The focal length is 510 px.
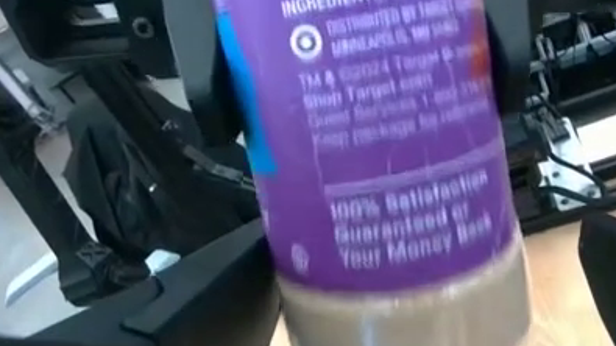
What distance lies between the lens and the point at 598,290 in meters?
0.092

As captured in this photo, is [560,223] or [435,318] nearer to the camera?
[435,318]

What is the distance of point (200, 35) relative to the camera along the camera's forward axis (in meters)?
0.082

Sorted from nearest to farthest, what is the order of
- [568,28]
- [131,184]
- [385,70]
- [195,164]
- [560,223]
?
[385,70]
[560,223]
[195,164]
[131,184]
[568,28]

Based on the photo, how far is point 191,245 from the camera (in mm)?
1211

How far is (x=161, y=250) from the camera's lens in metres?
1.242

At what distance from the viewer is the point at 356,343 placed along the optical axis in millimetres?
80

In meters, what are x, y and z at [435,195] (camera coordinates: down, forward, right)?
(0.003, 0.073, 0.019)

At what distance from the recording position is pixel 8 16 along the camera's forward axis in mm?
145

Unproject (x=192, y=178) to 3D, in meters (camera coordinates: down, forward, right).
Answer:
(0.006, 0.627, -0.134)

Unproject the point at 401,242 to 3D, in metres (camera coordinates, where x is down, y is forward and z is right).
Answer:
(0.010, 0.075, 0.014)

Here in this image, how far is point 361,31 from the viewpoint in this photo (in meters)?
0.068

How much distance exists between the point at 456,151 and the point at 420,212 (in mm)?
10

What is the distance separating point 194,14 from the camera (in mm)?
85

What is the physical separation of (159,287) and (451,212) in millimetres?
43

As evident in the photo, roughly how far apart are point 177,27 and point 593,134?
68.5 centimetres

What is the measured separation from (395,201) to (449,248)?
11 mm

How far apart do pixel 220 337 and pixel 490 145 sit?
0.050 metres

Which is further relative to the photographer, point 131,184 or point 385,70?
point 131,184

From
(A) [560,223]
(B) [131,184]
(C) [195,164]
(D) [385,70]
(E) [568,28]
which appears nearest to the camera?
(D) [385,70]

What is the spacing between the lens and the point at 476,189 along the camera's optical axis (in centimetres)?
7.4

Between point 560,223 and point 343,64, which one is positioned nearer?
point 343,64

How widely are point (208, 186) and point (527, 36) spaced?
579mm
